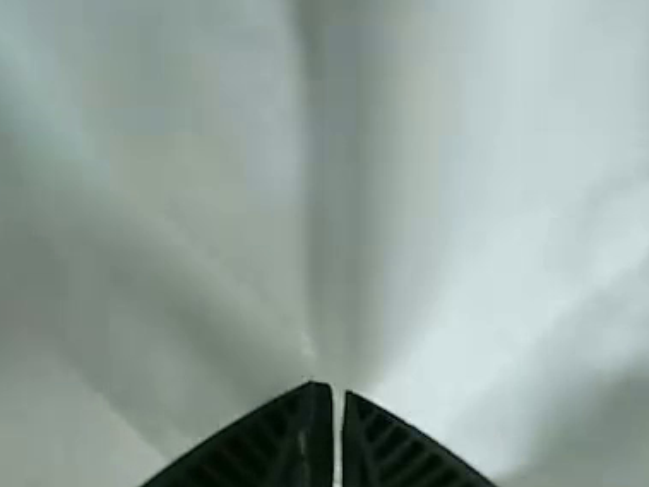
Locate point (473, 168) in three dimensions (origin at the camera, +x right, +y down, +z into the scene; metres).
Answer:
(0.027, -0.013, 0.137)

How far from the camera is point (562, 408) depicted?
0.152 metres

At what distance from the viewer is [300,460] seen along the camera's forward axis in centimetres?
11.6

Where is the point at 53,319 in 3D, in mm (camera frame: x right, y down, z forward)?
(-52, 15, 152)

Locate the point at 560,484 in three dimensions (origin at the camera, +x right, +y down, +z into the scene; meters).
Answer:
(0.049, 0.050, 0.154)

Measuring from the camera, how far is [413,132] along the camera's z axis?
0.446 feet

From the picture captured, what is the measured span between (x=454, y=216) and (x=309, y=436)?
1.91 inches

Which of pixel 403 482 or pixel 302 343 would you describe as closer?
pixel 403 482

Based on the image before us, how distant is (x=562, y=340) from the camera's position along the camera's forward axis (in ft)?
0.485

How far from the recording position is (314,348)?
0.493ft

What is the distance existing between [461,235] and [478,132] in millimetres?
19

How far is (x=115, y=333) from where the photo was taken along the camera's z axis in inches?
5.98

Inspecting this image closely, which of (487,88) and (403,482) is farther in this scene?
(487,88)

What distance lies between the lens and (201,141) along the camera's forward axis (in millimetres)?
139

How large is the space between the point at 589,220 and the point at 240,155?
6.4cm

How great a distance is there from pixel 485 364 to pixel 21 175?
0.093 meters

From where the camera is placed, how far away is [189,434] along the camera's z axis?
6.23 inches

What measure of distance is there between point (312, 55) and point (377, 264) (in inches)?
1.53

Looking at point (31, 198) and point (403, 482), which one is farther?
point (31, 198)

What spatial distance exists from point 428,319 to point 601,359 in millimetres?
35

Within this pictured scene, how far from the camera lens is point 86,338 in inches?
6.01
